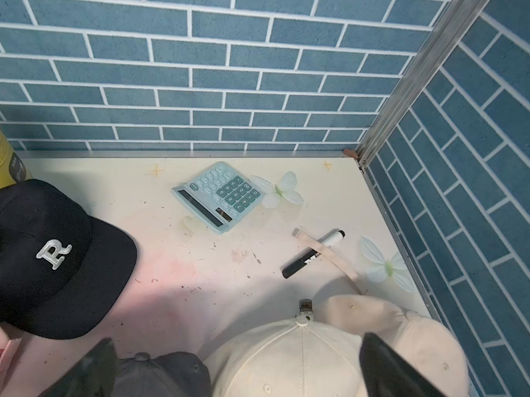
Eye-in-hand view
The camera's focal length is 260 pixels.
The loose beige strap at 327,254 sits 40.8 cm from the gripper's fingertips.
Looking through the wrist camera, the vertical separation between the gripper's forward line and the cream cap at 297,369 is 18.9 cm down.
The gap between the jaw tips and the calculator at 218,197 is about 40.3 cm.
Only counting the approach direction, the cream cap at 297,369 is forward of the fingertip plane by 11.0 cm.
The side-to-side move that centers the gripper on the cream cap at 297,369 is 6.9 cm right.
